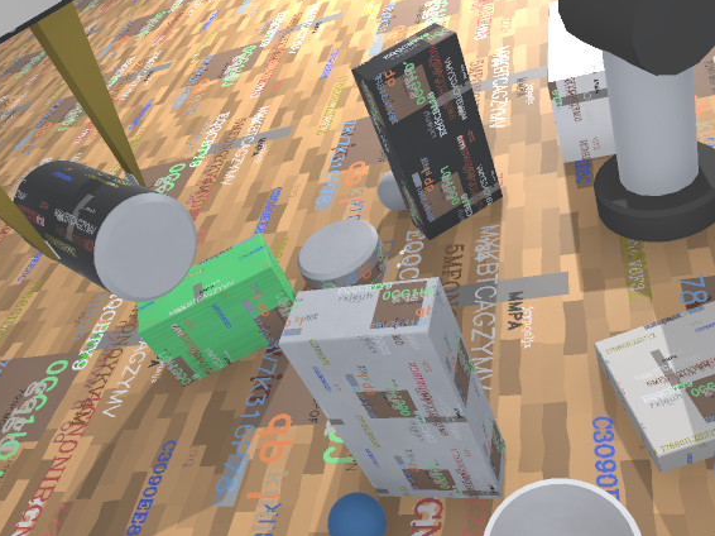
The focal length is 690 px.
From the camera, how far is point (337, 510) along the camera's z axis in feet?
1.487

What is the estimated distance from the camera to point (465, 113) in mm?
623

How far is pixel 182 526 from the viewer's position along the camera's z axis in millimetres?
539

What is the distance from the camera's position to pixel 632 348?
482 mm

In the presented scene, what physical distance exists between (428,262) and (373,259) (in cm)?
5.4

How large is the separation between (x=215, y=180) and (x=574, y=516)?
2.316ft

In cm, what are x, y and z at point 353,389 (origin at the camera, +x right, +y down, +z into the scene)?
(-0.3, 7.2, 40.4)

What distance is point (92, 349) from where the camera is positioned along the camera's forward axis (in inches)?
29.76

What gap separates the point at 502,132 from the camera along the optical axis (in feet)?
2.542

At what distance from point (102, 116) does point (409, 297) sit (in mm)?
215

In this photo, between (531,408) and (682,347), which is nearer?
(682,347)

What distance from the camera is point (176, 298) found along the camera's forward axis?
62.5 centimetres

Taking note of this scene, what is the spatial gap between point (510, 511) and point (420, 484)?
0.428 ft

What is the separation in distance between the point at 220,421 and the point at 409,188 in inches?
10.68

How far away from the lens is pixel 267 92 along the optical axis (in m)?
1.090

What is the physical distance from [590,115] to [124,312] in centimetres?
54.1

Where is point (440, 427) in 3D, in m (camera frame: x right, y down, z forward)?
(0.050, 0.096, 0.413)

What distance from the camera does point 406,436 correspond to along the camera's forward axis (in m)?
0.428

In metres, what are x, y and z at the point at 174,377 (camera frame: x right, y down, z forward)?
(-0.178, 0.106, 0.672)
